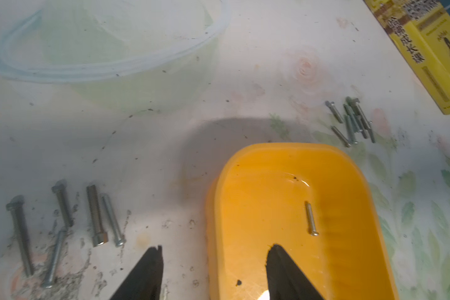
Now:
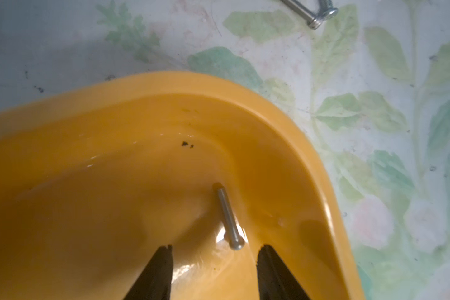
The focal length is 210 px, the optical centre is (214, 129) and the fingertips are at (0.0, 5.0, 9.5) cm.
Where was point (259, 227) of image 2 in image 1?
[324, 230]
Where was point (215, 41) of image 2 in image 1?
[309, 140]
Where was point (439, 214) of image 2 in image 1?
[411, 265]
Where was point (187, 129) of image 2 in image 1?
[298, 172]
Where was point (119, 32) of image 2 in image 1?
[275, 125]
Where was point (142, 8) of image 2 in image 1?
[284, 119]
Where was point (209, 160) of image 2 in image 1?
[303, 189]
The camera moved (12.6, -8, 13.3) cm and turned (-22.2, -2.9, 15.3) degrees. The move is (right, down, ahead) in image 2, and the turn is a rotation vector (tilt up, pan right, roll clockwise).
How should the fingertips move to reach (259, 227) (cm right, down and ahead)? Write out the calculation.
Same point in image 1: (324, 230)
Lens distortion: small
Without the rotation = (324, 230) rotated by (22.2, 2.9, -15.3) degrees = (340, 113)
Disparity in y = 113 - 227 = -114 px
Pixels from centre = 113 - 129 = -16 px
Depth = (focal length × move down - pixels from centre × move ahead) / disparity = (210 × (-8) - (-16) × 13.3) / (-114) = (-1680 - (-212.8)) / (-114) = -1467.2 / (-114) = 12.9 cm
Right of the camera ≈ 2.8 cm
Down from the camera ≈ 5.7 cm
Offset = (right, down, depth) - fingertips = (2.8, 5.7, 12.9) - (0.0, 5.0, 9.5) = (2.8, 0.7, 3.4) cm
Is that point where the fingertips would close? no
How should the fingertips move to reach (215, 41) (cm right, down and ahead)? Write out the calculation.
Same point in image 1: (309, 140)
Lens distortion: small
Without the rotation = (309, 140) rotated by (22.2, 2.9, -15.3) degrees = (319, 25)
Disparity in x = 319 - 215 = 104 px
Pixels from centre = 319 - 214 = 105 px
Depth = (focal length × move right - pixels from centre × move ahead) / disparity = (210 × 12.6 - 105 × 13.3) / 104 = (2646 - 1396.5) / 104 = 1249.5 / 104 = 12.0 cm
Right of the camera ≈ 0.1 cm
Down from the camera ≈ -4.7 cm
Offset = (right, down, depth) - fingertips = (0.1, -4.7, 12.0) - (0.0, 5.0, 9.5) = (0.1, -9.7, 2.5) cm
Is that point where the fingertips would close? no
